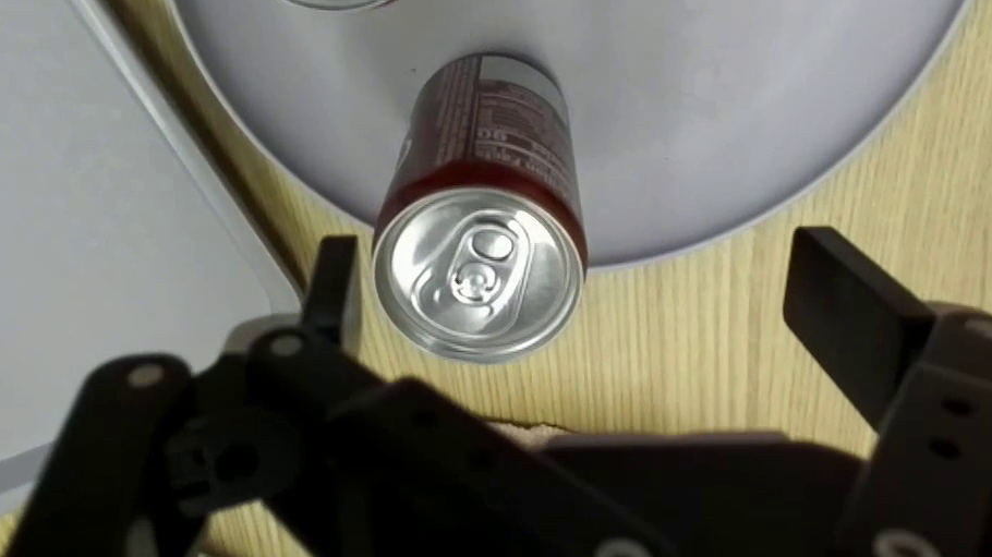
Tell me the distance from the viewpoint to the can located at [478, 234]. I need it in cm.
19.8
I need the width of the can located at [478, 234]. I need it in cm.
5.1
